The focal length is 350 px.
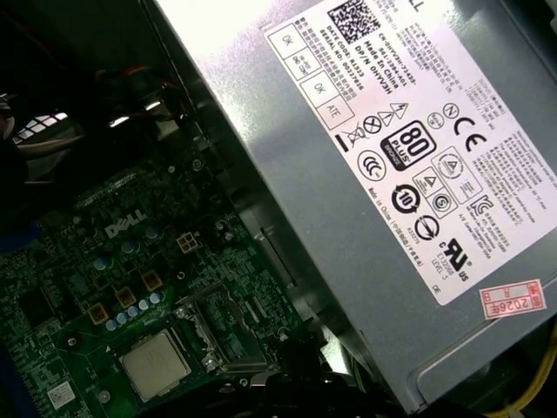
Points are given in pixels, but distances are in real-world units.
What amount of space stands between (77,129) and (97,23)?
0.048 metres

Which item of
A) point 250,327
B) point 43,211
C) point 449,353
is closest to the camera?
point 449,353

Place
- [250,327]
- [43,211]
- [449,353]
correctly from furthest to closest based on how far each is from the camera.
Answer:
[250,327] > [43,211] > [449,353]

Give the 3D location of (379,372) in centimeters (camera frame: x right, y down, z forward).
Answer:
(2.3, 3.6, 7.8)

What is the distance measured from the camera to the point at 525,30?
0.087 m

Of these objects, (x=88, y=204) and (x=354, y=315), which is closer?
(x=354, y=315)

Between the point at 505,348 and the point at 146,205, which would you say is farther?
the point at 146,205

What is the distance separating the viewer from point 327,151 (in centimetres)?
8.2

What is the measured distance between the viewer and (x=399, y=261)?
79 millimetres

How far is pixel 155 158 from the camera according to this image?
22.1 centimetres

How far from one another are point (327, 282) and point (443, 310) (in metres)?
0.027

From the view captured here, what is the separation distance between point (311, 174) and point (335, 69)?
0.027m

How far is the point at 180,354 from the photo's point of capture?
204mm

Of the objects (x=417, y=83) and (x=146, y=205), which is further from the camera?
(x=146, y=205)

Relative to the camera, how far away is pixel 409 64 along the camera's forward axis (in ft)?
0.279

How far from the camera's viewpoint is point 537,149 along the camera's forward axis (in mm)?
84

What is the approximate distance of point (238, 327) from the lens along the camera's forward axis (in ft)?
0.698

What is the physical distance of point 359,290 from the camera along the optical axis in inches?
3.08

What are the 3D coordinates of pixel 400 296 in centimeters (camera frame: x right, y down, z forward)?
(2.8, 1.9, 7.8)

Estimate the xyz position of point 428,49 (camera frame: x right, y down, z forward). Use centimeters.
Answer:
(3.8, -4.1, 8.6)

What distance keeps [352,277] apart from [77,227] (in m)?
0.198

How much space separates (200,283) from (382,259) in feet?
0.515

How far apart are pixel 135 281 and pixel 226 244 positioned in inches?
2.39
